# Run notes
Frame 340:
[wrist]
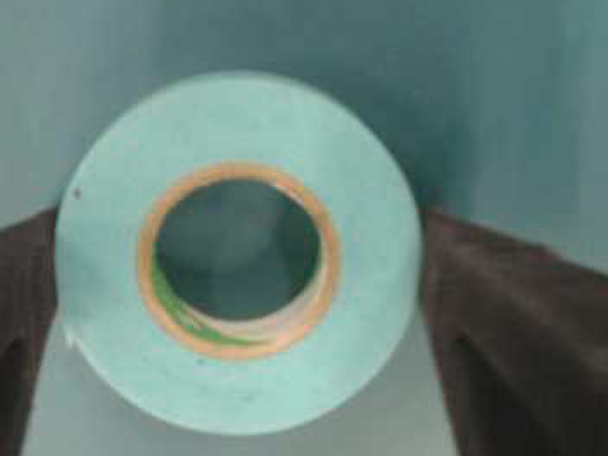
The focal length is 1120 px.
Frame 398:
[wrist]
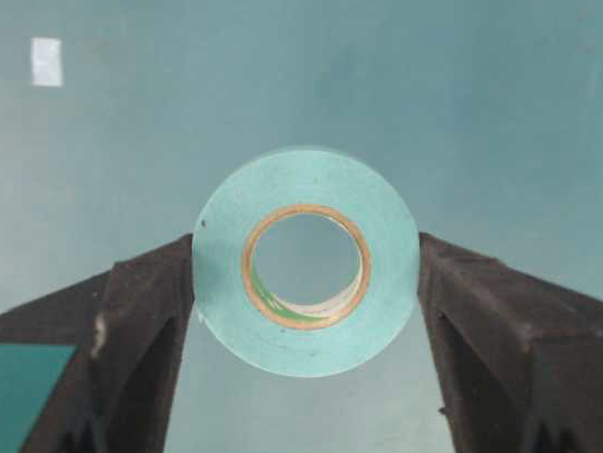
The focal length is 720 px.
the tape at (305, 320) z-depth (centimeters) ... 16.2
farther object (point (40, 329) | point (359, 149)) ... point (359, 149)
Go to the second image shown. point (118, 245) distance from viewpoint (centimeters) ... 29.7
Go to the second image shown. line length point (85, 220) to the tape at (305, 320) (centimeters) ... 16.2
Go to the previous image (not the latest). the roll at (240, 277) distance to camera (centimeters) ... 17.5
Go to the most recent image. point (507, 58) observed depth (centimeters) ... 28.5
